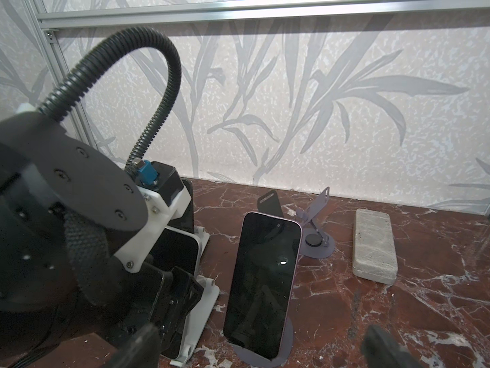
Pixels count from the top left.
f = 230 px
How far must you still advance to be level with the black phone seen at [270, 237] in cm?
The black phone seen at [270, 237] is 15.3 centimetres ahead.
What is the lateral distance, with direction, from the gripper tips to the black phone seen at [270, 237] in cm?
My estimate is 1.0 centimetres to the right.
